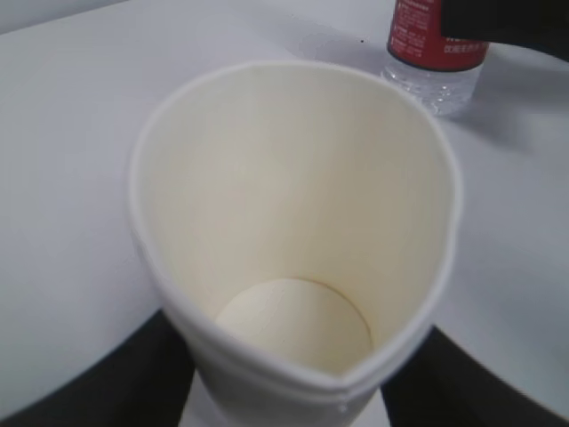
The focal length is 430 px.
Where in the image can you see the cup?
(293, 205)

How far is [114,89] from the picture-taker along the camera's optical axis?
1.039 ft

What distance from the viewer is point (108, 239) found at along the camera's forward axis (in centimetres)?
21.4

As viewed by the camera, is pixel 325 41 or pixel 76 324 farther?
pixel 325 41

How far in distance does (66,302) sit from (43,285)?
0.014 metres

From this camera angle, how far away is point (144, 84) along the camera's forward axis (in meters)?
0.326

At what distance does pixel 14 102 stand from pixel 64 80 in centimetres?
4.1

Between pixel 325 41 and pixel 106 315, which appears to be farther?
pixel 325 41

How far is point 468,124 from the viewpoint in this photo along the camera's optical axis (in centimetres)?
32.6

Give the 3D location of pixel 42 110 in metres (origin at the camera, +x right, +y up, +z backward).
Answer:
(-0.160, 0.059, -0.287)

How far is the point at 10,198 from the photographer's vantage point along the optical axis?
224mm

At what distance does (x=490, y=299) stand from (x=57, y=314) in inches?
7.60

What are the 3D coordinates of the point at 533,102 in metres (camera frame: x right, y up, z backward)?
(0.206, 0.082, -0.367)

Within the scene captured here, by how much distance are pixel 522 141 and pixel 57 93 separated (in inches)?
13.04

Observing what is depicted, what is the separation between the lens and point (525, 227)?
0.830 ft

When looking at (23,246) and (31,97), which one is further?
(31,97)

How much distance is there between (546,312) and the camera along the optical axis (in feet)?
0.691

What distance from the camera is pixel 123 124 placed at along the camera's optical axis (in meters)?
0.285
